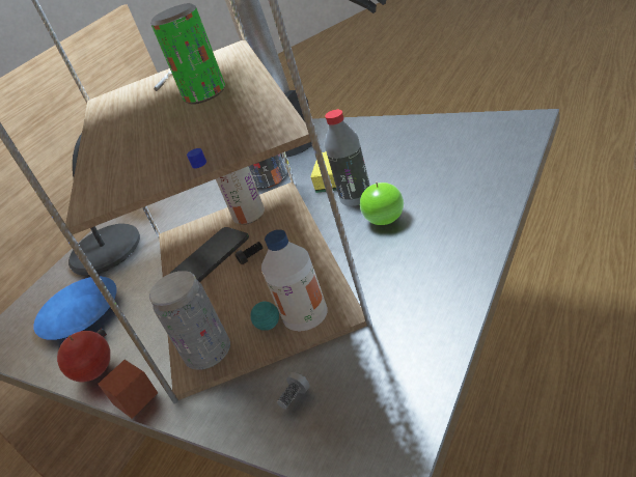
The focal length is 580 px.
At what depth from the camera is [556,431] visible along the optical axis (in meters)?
1.351

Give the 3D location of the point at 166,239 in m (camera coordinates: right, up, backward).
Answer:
(-0.305, -0.001, -1.137)

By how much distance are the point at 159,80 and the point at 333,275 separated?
440 millimetres

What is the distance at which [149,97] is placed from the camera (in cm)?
90.0

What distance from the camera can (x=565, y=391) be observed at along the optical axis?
4.682 ft

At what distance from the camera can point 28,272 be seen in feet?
4.153

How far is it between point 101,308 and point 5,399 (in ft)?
1.471

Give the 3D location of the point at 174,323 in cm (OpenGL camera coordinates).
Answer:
(-19.2, -11.3, -75.9)

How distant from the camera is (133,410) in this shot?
79.1 centimetres

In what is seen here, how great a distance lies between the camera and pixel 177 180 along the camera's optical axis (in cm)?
64.0

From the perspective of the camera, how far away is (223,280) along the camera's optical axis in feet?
3.211

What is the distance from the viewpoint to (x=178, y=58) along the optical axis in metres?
0.775

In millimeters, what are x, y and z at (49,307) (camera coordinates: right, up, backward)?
(-505, -129, -1046)

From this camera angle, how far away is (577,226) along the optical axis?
1.874 meters

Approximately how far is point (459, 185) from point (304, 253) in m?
0.379

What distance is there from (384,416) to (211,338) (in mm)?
259

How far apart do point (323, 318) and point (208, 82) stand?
1.230ft

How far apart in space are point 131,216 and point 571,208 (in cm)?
141.7
